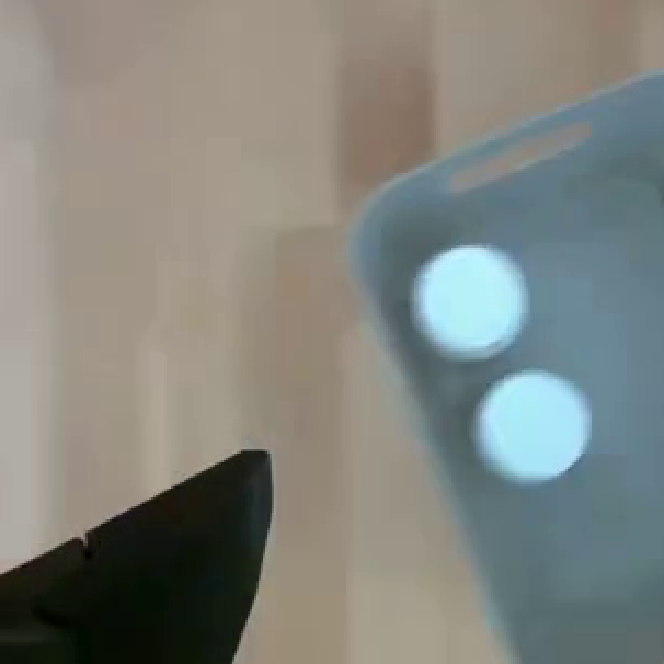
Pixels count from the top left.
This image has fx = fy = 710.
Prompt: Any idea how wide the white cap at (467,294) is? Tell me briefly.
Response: In reality, the white cap at (467,294) is 3.9 cm wide.

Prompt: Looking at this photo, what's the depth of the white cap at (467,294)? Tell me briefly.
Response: In camera coordinates, the white cap at (467,294) has a depth of 23.9 cm.

